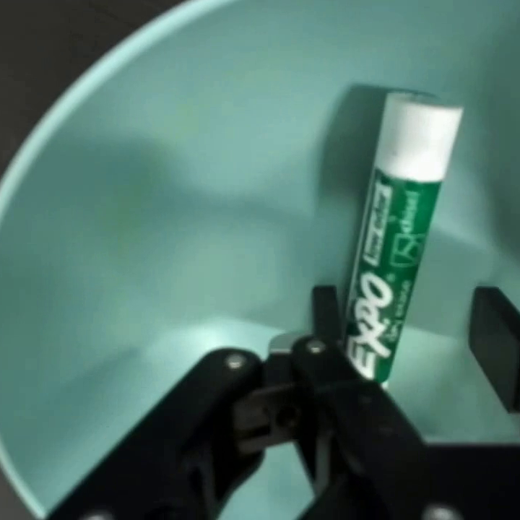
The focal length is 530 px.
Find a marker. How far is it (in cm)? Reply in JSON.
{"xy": [400, 224], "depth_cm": 13.9}
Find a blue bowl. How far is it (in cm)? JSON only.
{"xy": [79, 238], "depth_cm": 10.9}
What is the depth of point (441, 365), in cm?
18.3
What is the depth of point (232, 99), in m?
0.110
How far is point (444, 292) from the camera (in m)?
0.172
